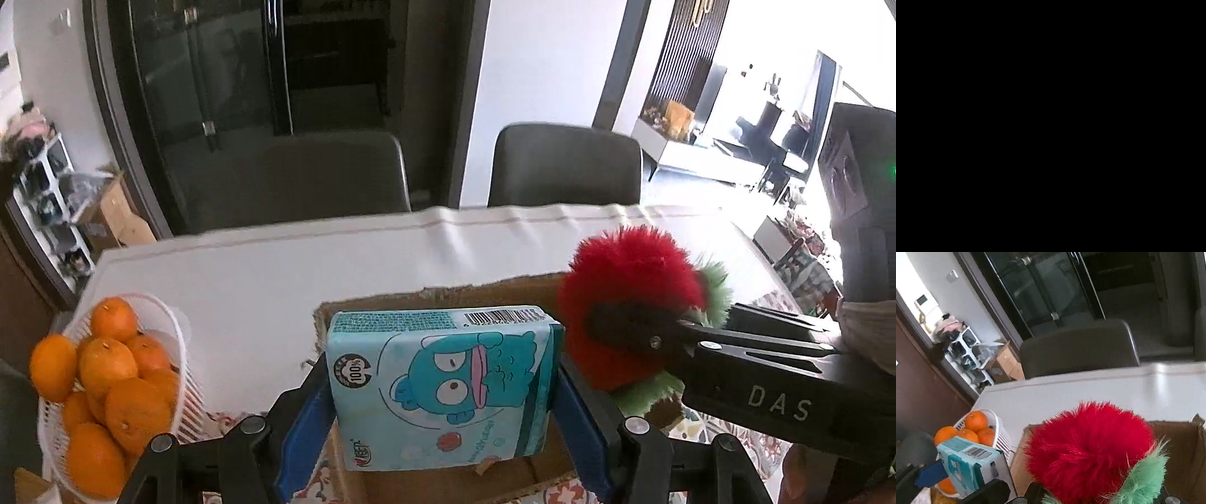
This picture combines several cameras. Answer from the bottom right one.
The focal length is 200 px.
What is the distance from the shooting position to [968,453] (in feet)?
0.427

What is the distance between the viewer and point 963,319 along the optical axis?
5.759 feet

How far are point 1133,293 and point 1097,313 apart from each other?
5.110 feet

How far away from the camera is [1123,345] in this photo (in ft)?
1.595

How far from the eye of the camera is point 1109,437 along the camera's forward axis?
0.081 metres

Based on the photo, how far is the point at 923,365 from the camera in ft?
5.699

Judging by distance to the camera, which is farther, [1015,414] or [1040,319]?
[1040,319]

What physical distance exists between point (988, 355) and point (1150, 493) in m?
1.772

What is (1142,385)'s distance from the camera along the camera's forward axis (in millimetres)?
433

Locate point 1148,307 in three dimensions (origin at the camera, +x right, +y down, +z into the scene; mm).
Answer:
(1067, -854, 2074)

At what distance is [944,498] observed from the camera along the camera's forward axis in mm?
386

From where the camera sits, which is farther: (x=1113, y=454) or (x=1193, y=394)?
(x=1193, y=394)

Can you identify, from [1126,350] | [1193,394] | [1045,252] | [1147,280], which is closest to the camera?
[1193,394]

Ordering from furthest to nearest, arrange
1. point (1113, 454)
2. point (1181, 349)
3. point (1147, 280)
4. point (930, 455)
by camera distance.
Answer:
point (1147, 280) → point (1181, 349) → point (930, 455) → point (1113, 454)

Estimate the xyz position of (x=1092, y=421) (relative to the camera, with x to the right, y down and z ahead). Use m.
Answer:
(0.019, 0.020, 0.091)

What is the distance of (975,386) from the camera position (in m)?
2.101

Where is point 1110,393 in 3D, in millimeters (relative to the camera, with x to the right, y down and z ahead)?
(140, 35, 465)

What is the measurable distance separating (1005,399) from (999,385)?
117mm

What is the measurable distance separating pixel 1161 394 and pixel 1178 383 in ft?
0.157

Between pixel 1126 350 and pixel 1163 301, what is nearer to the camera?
pixel 1126 350

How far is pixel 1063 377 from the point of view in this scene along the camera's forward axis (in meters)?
0.597

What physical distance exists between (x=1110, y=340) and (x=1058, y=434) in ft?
1.465

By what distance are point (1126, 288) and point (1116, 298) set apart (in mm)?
347
